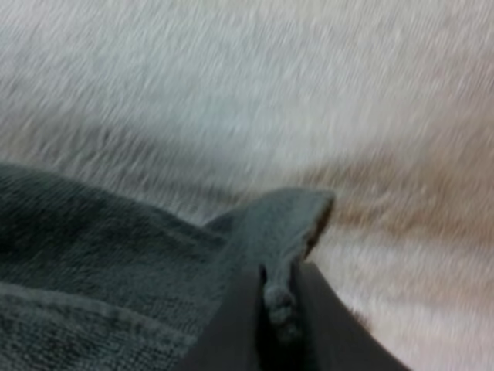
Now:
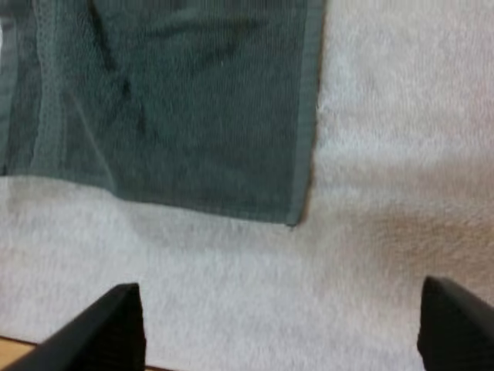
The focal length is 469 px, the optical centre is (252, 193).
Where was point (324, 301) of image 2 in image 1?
out of view
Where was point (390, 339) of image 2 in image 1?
out of view
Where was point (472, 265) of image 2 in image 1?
out of view
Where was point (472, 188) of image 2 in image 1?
out of view
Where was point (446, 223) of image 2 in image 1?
out of view
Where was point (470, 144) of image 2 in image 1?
out of view
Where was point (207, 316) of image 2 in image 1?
out of view
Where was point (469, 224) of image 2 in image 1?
out of view
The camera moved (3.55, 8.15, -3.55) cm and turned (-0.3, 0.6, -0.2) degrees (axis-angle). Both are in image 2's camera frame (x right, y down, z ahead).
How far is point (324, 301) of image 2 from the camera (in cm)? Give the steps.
Match in image 1: out of view, so can't triangulate
Depth ≈ 33.9 cm
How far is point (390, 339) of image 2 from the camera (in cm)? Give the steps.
Match in image 1: out of view, so can't triangulate
Depth ≈ 32.8 cm
